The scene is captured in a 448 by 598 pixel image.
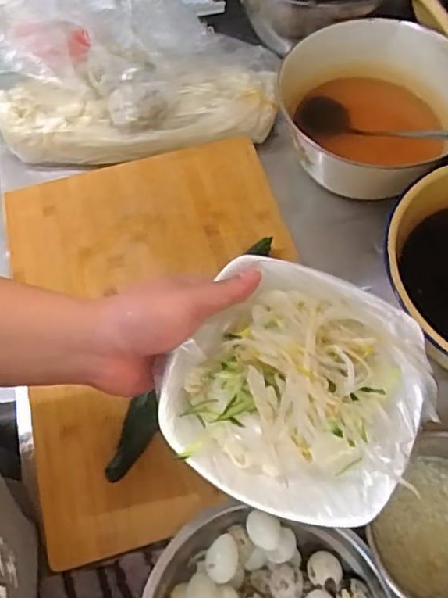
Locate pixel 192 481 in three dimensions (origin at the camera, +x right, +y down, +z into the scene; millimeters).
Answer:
(-28, 156, 534)

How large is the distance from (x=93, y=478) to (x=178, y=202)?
298 mm

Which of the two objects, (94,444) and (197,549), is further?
(94,444)

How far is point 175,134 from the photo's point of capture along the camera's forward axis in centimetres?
69.7

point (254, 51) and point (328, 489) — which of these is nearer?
point (328, 489)

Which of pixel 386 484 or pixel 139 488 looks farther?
pixel 139 488

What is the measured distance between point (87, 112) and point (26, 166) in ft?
0.347

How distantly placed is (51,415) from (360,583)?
0.297m

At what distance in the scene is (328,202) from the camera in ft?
2.303

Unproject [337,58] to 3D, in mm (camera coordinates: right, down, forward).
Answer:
(135, -285, 680)

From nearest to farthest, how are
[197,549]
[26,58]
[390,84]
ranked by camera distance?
1. [197,549]
2. [26,58]
3. [390,84]

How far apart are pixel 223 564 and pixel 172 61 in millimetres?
536

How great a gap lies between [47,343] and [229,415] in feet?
0.412

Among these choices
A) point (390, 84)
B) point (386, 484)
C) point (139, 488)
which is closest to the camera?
point (386, 484)

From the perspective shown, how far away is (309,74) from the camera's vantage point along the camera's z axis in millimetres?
697

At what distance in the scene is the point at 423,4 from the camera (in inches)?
23.89

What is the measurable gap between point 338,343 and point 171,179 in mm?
353

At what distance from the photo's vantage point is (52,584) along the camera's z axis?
1.650ft

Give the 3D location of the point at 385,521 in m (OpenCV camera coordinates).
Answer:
(0.132, 0.179, 0.515)

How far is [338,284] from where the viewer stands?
42.2 centimetres

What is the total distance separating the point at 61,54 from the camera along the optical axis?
689 millimetres

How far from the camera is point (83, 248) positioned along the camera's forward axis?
64.0cm

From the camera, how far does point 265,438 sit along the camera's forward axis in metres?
0.370
